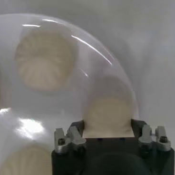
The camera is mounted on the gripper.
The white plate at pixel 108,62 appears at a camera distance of 26.8cm.
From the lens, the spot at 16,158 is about 26.8cm away.
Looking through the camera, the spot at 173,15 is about 28.4cm away.
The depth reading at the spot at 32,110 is 27.6cm.
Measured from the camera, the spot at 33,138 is 27.4cm away.
